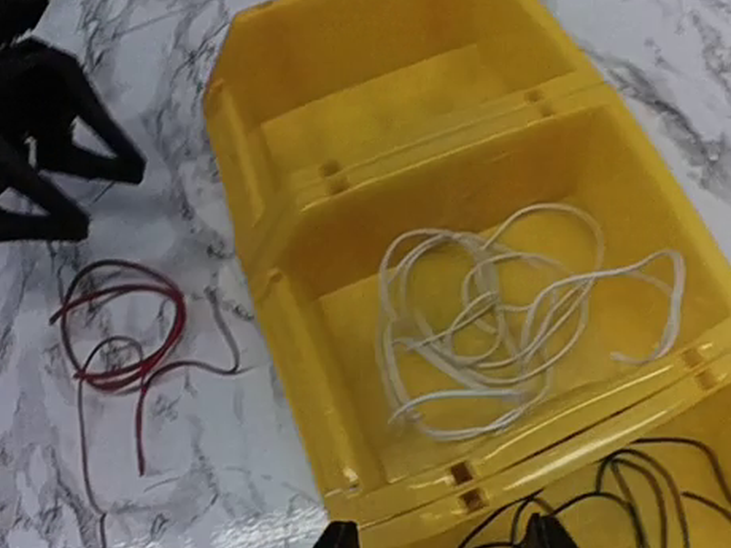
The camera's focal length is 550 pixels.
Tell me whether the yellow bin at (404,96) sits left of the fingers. yep
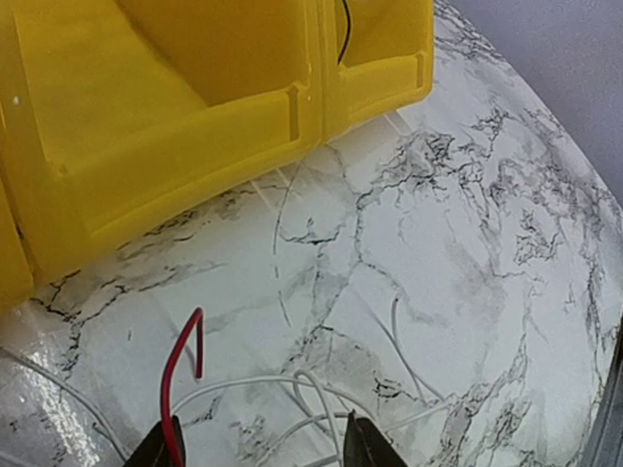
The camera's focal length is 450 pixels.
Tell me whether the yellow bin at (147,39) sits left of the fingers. yep
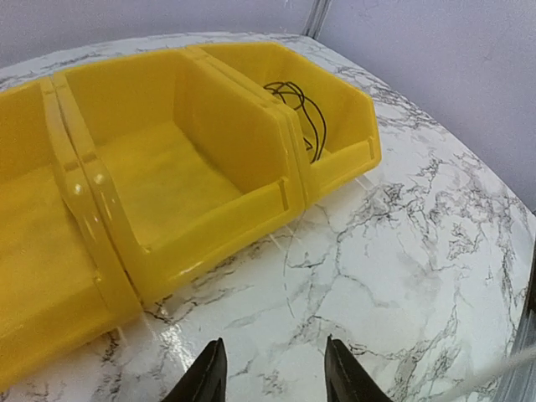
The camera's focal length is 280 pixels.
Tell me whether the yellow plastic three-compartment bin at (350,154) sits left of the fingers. nope
